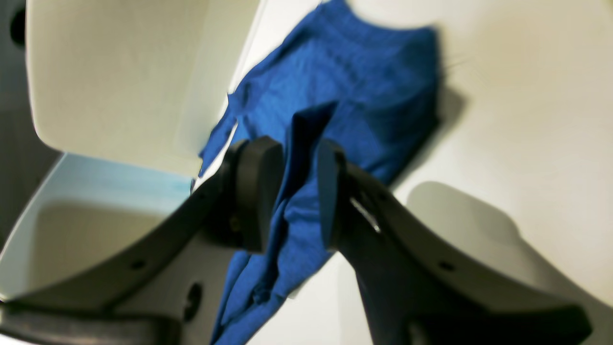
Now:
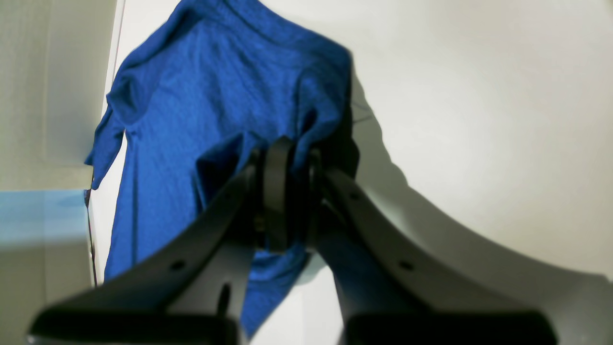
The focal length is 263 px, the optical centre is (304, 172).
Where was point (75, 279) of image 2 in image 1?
hidden
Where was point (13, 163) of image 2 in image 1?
[152, 145]
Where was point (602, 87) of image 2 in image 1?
out of view
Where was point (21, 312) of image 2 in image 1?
hidden
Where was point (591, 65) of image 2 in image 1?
out of view
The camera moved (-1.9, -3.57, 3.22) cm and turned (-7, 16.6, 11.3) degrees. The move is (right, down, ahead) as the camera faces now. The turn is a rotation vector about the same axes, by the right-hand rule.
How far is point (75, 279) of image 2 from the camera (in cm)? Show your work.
Match in image 1: hidden, so can't triangulate
Depth ≈ 68.8 cm
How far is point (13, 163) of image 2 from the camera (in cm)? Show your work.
Match in image 1: (152, 145)
Lens distortion: too large to triangulate
Depth ≈ 56.6 cm
